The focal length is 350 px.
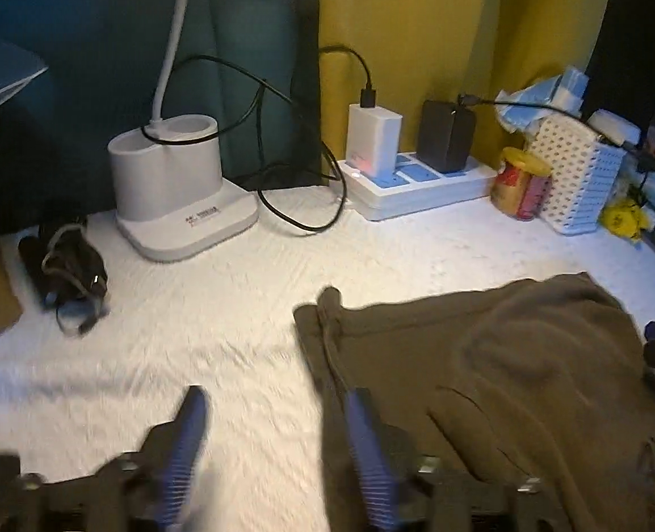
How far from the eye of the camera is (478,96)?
0.340 meters

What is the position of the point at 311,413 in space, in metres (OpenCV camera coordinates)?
(-0.006, 0.070, 0.156)

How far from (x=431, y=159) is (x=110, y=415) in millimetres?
336

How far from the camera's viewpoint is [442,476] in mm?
67

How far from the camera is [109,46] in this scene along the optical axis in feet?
0.570

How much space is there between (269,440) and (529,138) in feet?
1.283

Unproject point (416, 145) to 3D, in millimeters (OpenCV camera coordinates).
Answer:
(94, -126, 342)

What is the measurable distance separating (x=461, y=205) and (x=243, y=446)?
29.8cm

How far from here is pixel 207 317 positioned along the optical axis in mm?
192

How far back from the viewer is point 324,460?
0.448 feet

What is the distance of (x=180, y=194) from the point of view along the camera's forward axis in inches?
9.73

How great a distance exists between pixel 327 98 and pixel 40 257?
262mm

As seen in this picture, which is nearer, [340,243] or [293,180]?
[340,243]

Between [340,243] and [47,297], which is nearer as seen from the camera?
[47,297]

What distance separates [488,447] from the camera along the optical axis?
129 millimetres

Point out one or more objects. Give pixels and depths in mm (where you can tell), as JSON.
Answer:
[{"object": "red can", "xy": [523, 191], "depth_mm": 315}, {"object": "white textured cover", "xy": [225, 330], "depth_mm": 187}, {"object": "white basket", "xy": [576, 177]}, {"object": "power strip", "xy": [418, 189], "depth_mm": 294}, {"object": "dark brown garment", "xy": [537, 387], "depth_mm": 157}]

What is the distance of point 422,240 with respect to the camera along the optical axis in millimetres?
279

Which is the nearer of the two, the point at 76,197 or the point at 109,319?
the point at 109,319
